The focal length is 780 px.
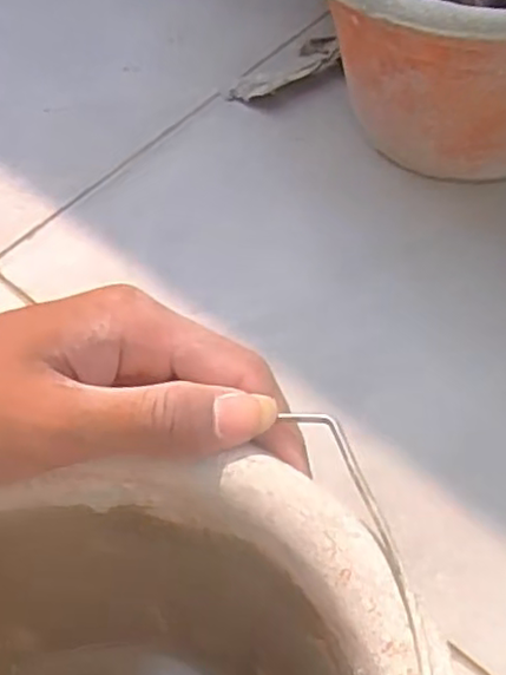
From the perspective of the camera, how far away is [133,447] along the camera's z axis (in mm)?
238

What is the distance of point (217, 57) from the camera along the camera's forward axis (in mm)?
600

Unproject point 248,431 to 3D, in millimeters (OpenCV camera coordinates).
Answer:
(-1, 30, 250)

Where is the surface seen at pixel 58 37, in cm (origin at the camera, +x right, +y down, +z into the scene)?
(-15.8, -24.6, 63.5)

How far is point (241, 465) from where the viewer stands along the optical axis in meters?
0.248

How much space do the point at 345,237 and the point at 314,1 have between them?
0.799 ft

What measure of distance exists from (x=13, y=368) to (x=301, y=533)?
99mm

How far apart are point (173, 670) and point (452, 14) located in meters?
0.322

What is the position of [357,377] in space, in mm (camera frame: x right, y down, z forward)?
(61, 22, 447)

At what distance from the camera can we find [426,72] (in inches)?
17.04

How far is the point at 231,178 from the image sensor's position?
1.808ft

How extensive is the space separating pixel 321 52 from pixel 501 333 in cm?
28.5

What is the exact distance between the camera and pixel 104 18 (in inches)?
25.32

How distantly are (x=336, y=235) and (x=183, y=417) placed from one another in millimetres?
306

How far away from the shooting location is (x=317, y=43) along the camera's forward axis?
61.2 cm

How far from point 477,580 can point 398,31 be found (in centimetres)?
28.9

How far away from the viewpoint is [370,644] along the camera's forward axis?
22.1cm

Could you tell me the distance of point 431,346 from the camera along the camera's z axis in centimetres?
46.0
